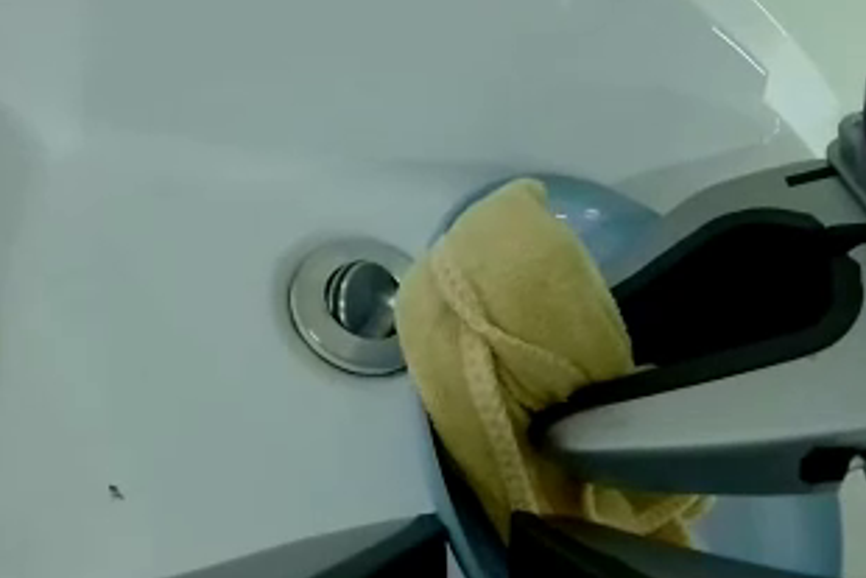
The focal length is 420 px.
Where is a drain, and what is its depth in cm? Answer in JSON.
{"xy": [345, 289], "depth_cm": 15.8}
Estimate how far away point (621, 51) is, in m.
0.18
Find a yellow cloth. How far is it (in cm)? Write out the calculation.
Position in the image: (507, 314)
Endpoints: (438, 436), (629, 349)
Size in pixels = sqrt((629 - 438)^2 + (436 - 349)^2) = 210 px
Real size ≈ 5.4 cm
Distance from the camera = focal length * real size / size in pixels = 420 * 5.4 / 210 = 10.8 cm
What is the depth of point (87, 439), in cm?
9.1
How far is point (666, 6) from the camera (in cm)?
16.9
